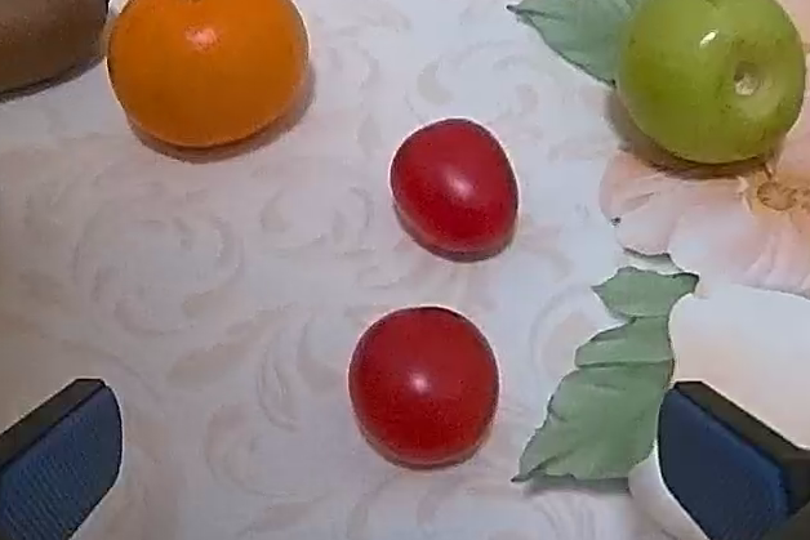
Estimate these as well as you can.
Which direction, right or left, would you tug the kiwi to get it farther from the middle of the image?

left

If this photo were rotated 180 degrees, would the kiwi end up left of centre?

no

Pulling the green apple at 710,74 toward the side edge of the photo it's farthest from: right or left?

left

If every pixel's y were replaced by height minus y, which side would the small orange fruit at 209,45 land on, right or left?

left

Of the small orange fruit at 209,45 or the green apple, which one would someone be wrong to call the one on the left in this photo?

the green apple

